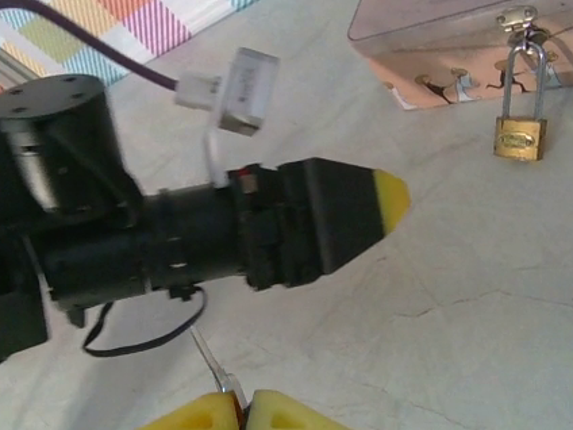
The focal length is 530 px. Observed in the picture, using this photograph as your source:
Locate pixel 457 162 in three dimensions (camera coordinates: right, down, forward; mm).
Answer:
(123, -38, 400)

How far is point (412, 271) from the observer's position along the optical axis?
14.84 inches

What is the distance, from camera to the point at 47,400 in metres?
0.561

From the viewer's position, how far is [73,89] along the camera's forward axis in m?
0.248

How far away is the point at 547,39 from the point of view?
34.3cm

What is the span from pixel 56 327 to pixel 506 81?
55.1cm

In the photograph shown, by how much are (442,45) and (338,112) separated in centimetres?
14.7

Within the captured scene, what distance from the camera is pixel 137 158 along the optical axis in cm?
71.7

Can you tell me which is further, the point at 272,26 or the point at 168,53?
the point at 168,53

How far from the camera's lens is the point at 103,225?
0.879ft

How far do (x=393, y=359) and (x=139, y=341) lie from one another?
273 millimetres

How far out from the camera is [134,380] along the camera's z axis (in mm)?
492

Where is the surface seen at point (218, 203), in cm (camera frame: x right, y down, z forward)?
(-3.7, -0.6, 28.6)

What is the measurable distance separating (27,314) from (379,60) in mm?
303

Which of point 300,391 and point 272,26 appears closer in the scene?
point 300,391

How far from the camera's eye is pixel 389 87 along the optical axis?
1.430 feet

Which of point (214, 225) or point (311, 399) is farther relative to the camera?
point (311, 399)
